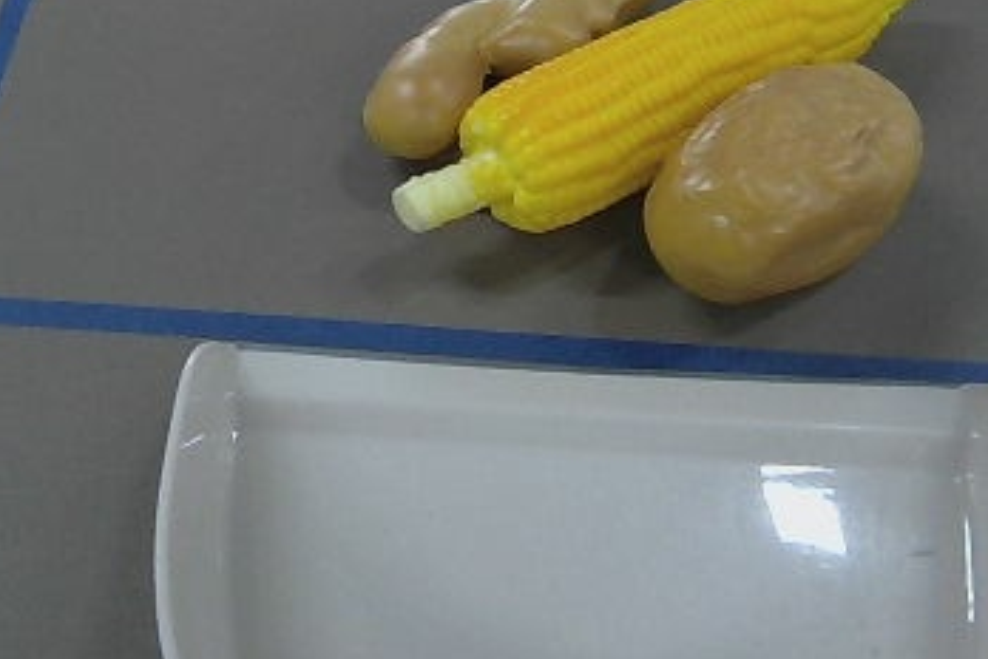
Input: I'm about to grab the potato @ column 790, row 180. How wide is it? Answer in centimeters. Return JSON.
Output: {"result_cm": 8.8}
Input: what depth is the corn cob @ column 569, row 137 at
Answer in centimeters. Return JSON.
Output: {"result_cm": 39.7}
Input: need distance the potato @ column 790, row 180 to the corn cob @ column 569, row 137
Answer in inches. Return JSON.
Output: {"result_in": 2.6}
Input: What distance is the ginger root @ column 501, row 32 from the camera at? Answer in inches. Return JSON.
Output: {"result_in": 17.5}
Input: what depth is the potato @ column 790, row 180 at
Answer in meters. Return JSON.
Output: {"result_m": 0.374}
